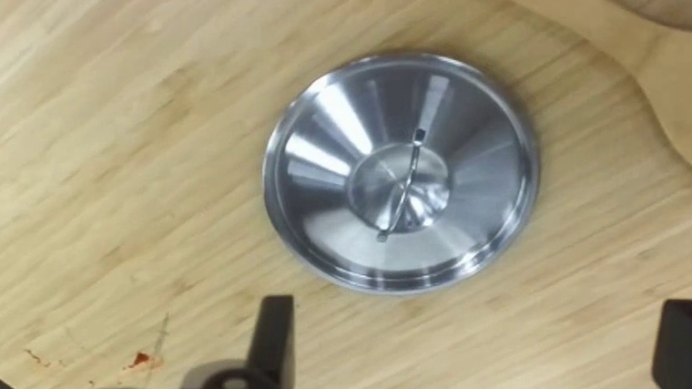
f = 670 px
Please determine how far apart the lid @ [402, 174] and point [381, 299] are.
A: 77 mm
B: 242 mm
C: 113 mm
D: 165 mm
A: 77 mm

does the lid @ [402, 174] exceed 650 mm in distance from the camera
A: No
B: Yes
A: No

Can you tell how far point [143, 163] is from the camera?
A: 134 mm
B: 292 mm
B: 292 mm

Which is closer: point [53, 319], point [444, 80]?
A: point [444, 80]
B: point [53, 319]
A: point [444, 80]

How far from the camera would you say point [50, 326] is?
A: 3489 mm
B: 1610 mm
C: 743 mm
D: 343 mm
D: 343 mm

Report the depth value at point [90, 250].
A: 218 mm
B: 316 mm
B: 316 mm

Measure how far point [143, 163] and point [444, 80] are from each other.
A: 133 mm
B: 71 mm
A: 133 mm

depth from camera for point [381, 299]
A: 334 mm
B: 194 mm
A: 334 mm

